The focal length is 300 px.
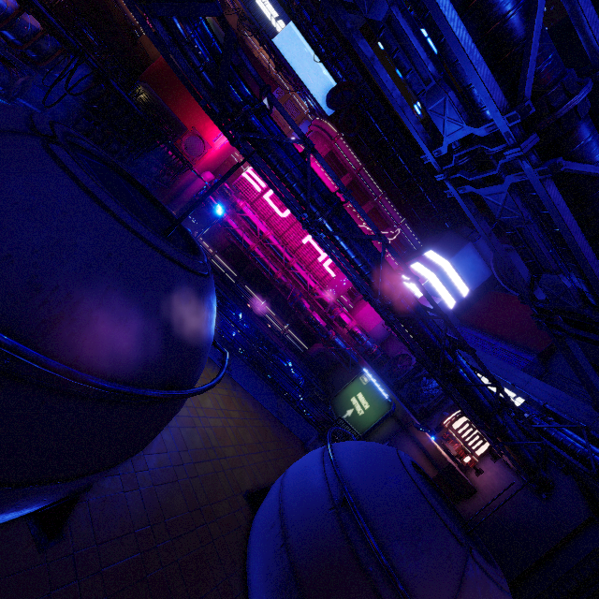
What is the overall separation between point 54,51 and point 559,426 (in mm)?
35955

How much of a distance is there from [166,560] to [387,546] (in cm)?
500

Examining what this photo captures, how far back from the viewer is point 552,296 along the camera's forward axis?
7.40 metres

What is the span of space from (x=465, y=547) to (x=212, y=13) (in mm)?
16767

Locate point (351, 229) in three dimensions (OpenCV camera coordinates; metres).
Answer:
(2.41, -3.24, 13.91)

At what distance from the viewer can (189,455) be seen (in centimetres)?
970

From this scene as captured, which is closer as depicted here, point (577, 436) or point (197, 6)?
point (197, 6)

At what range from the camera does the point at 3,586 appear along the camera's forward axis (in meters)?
4.54

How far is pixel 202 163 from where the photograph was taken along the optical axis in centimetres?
4750

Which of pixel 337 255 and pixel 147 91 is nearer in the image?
pixel 337 255

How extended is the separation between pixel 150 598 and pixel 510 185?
10.9 meters

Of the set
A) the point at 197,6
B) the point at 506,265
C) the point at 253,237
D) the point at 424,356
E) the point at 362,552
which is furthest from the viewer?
the point at 253,237

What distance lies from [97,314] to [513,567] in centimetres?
2380

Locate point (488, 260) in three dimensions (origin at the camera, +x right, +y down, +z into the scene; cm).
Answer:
(2670, -550, 4241)

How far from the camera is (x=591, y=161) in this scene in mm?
5492

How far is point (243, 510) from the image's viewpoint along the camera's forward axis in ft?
32.3

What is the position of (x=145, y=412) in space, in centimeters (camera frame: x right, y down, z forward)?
(-263, 193, 511)

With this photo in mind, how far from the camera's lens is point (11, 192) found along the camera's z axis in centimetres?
370

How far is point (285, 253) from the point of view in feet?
135

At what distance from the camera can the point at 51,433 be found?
3979 millimetres

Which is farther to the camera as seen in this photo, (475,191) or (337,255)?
(337,255)

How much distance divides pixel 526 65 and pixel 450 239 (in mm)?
41694

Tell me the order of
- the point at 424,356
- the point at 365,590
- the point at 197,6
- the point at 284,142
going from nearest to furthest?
the point at 365,590 < the point at 197,6 < the point at 284,142 < the point at 424,356
